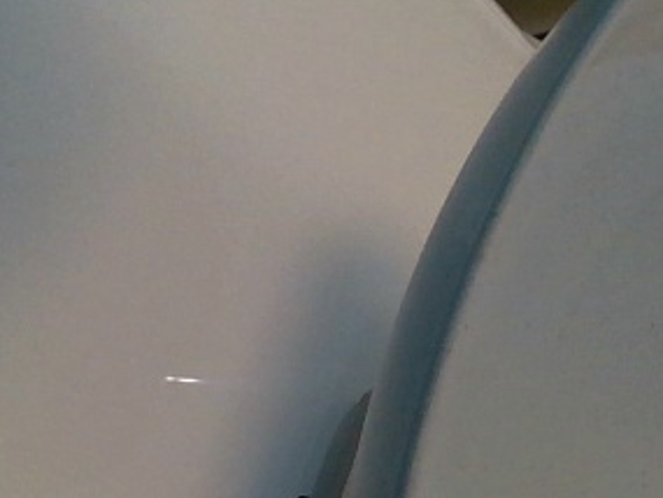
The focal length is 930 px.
> How much distance separates the camera from pixel (438, 385)?
Options: 3.3 in | 2.0 in
3.3 in
> How much distance separates the camera from pixel (636, 282)?
Options: 10.3 in | 39.9 in | 20.3 in | 5.2 in
5.2 in
> How much distance separates the camera from pixel (543, 361)?
Options: 9.0 in | 4.8 in
4.8 in
> How much distance separates the camera from pixel (170, 336)?
Options: 16.9 in | 33.7 in | 8.5 in | 4.3 in
16.9 in
> How much distance separates the camera from pixel (612, 322)?
Options: 5.1 in | 20.8 in | 13.0 in | 8.1 in
5.1 in
> How much distance separates the camera from pixel (403, 387)?
Options: 6.3 in | 11.9 in | 22.5 in | 3.4 in
3.4 in
> What is the direct line distance between pixel (543, 361) and pixel (612, 322)?
Options: 1.0 in | 0.6 in
0.6 in
